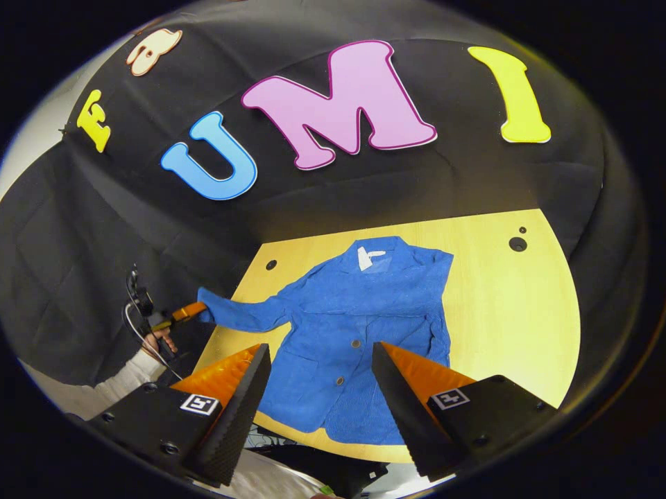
The distance from the camera to the blue jacket near (359,326) is 0.53 metres.
The distance from the camera to the point at (347,238) is 0.81 metres.
The distance from the camera to the point at (473,151) is 0.40 metres.
